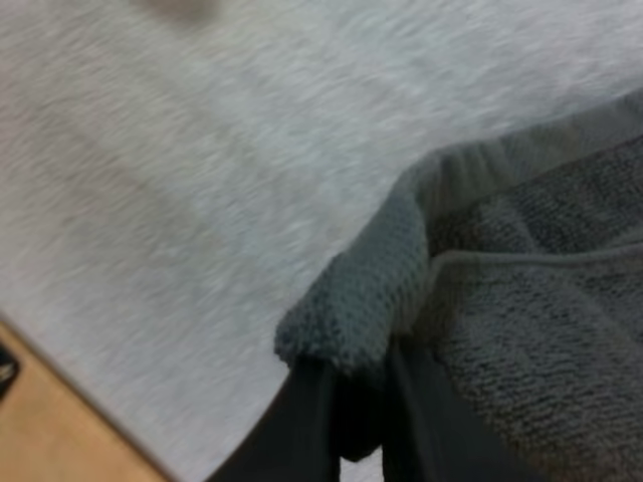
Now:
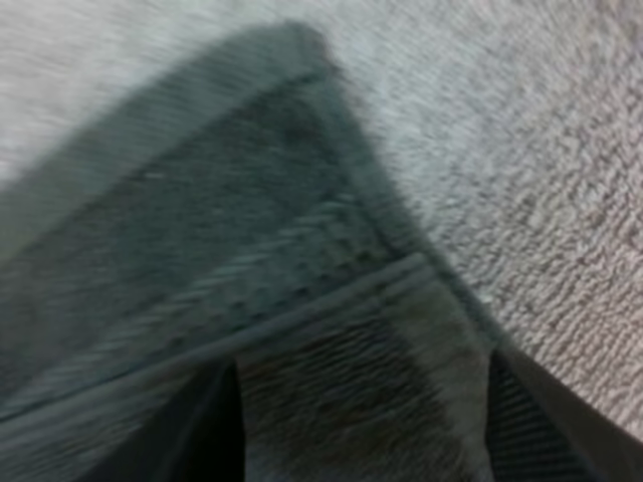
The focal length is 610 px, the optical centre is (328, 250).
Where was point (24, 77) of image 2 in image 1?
[524, 88]
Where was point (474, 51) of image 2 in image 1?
out of view
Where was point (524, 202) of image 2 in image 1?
out of view
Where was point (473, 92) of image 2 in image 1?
out of view
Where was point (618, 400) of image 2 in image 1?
out of view
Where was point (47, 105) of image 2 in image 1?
[539, 104]
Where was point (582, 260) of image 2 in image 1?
out of view
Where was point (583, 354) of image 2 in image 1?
out of view
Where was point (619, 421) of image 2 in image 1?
out of view
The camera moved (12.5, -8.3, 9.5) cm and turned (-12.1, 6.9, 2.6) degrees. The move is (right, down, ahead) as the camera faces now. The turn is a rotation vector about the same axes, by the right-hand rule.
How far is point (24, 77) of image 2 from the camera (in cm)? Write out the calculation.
Match in image 1: (524, 88)
Lens distortion: small
Without the rotation = (524, 88) rotated by (12.1, -6.9, -2.6) degrees = (447, -61)
Parallax in x = 447 − 24 = 423 px
Pixels from centre = 447 − 328 = 119 px
Depth = (focal length × move right − pixels from centre × move ahead) / parallax = (610 × 12.5 − 119 × 9.5) / 423 = (7625 − 1130.5) / 423 = 6494.5 / 423 = 15.4 cm
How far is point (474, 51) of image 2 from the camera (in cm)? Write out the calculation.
Match in image 1: out of view, so can't triangulate
Depth by eye ≈ 13.9 cm
